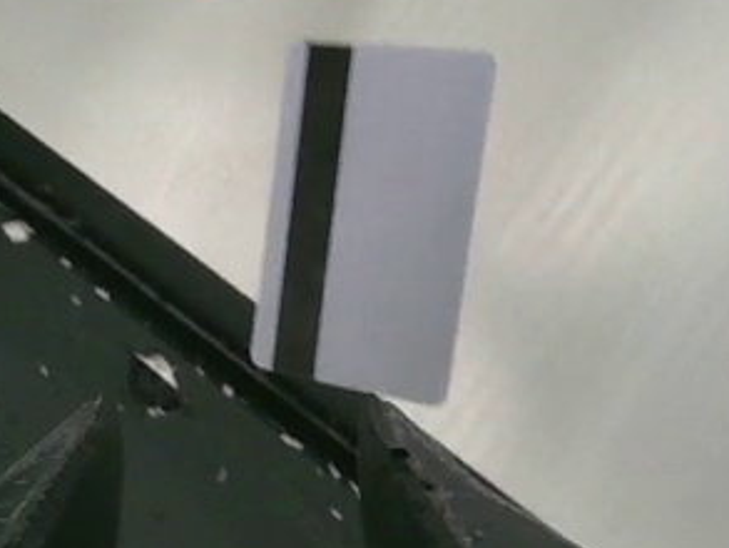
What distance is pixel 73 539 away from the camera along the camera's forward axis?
10.4cm

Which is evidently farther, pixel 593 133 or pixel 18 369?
pixel 18 369

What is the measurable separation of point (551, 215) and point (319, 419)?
0.08 metres

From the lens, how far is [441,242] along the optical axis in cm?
24.0

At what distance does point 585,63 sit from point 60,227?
0.508ft

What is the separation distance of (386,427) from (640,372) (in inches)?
4.36

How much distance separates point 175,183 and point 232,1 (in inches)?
2.01

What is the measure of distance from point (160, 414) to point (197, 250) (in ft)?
0.16

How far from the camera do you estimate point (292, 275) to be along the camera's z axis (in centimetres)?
25.5

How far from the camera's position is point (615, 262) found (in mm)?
226

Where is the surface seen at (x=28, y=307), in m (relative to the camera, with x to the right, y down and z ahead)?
(-0.101, 0.010, 0.285)

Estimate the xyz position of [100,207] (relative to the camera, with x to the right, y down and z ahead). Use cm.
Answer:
(-7.7, -1.9, 27.8)

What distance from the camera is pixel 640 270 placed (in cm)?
22.4

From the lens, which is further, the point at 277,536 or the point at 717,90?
the point at 277,536

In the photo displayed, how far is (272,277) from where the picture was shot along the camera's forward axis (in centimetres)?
25.7

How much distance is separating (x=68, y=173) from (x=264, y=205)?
0.07 metres

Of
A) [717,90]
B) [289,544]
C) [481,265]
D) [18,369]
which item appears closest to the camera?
[717,90]

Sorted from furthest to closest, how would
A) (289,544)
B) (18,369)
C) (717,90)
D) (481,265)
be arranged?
(18,369), (289,544), (481,265), (717,90)

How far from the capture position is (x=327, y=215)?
0.25 metres

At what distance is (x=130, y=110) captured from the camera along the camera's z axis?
0.887ft

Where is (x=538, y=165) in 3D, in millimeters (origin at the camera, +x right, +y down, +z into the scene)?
(40, -25, 230)

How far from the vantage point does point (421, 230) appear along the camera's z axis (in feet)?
0.79

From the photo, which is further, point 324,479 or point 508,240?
point 324,479
